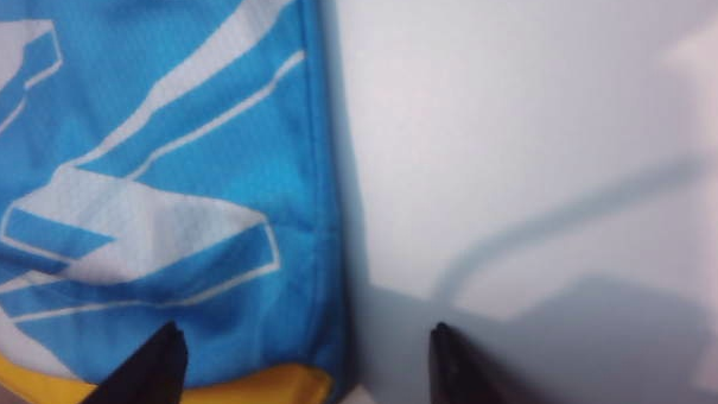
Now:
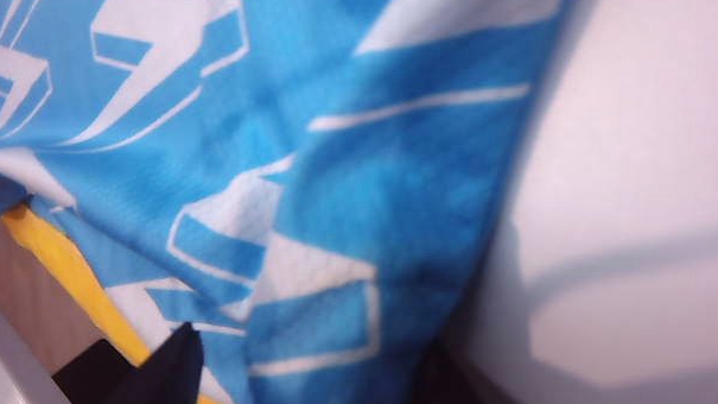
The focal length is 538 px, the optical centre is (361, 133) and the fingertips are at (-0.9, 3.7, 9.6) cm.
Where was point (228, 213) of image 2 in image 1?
[49, 200]
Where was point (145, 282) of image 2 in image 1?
out of view
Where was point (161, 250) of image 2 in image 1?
out of view
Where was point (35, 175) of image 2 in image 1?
out of view
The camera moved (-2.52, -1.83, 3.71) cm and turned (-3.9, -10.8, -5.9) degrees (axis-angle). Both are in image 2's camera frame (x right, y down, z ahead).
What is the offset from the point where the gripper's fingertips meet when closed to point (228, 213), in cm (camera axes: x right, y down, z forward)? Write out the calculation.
Same point in image 1: (49, 200)
Lens distortion: small
With the camera's turn undone = (49, 200) rotated by (3.9, 10.8, 5.9) degrees = (170, 134)
Shift in y = 134 - 213 = -79 px
Pixels from centre = 134 - 133 = 1 px
Depth = (focal length × move down - pixels from centre × move ahead) / shift = (538 × (-1.83) - 1 × 3.71) / (-79) = (-984.54 - 3.71) / (-79) = -988.25 / (-79) = 12.5 cm
Right of the camera = (x - centre x) × depth / focal length = (228 - 361) × 12.5 / 538 = -3.1 cm
Down from the camera = (y - centre y) × depth / focal length = (213 - 133) × 12.5 / 538 = 1.9 cm
Offset = (right, down, depth) - fingertips = (-3.1, 1.9, 12.5) - (-0.9, 3.7, 9.6) = (-2.2, -1.8, 2.9) cm
Is that point where the fingertips would close? no
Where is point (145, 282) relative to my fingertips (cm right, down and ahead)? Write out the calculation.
Same point in image 1: out of view, so can't triangulate
Depth by eye ≈ 17.2 cm
Right of the camera = (x - centre x) × depth / focal length = (145 - 361) × 17.2 / 538 = -6.9 cm
Down from the camera = (y - centre y) × depth / focal length = (282 - 133) × 17.2 / 538 = 4.8 cm
Offset = (right, down, depth) - fingertips = (-6.9, 4.8, 17.2) - (-0.9, 3.7, 9.6) = (-6.0, 1.1, 7.6) cm
Is that point where the fingertips would close? no
